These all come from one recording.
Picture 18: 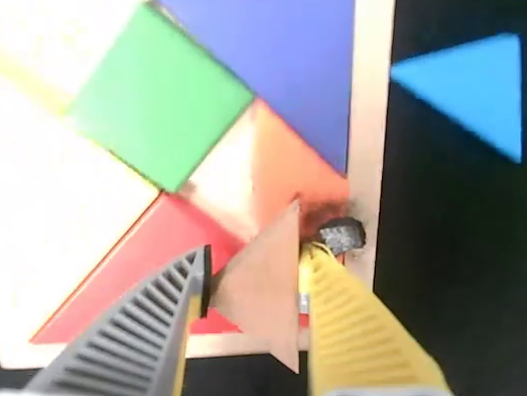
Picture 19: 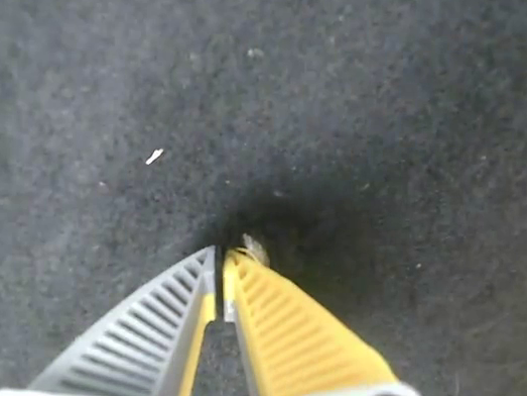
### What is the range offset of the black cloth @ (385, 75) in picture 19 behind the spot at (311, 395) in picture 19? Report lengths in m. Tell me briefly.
0.021 m more distance.

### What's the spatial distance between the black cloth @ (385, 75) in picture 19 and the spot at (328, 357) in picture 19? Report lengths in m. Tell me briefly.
roughly 0.058 m

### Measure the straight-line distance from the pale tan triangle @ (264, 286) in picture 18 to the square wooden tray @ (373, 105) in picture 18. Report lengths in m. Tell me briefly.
My estimate is 0.054 m.

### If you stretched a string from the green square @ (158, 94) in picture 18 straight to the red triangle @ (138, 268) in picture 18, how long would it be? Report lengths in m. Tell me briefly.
Just about 0.051 m.

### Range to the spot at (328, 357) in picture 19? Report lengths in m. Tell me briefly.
The depth is 0.087 m.

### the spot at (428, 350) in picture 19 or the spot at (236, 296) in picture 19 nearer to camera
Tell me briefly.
Going with the spot at (236, 296) in picture 19.

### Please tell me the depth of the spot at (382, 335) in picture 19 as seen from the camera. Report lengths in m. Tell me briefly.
Its depth is about 0.131 m.

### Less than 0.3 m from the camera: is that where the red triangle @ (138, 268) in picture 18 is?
yes

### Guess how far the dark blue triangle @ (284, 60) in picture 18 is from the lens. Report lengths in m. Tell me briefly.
0.111 m from the camera.

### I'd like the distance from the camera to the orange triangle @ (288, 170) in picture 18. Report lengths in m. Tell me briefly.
It's roughly 0.126 m from the lens.

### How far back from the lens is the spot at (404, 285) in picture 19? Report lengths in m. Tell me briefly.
Its depth is about 0.123 m.

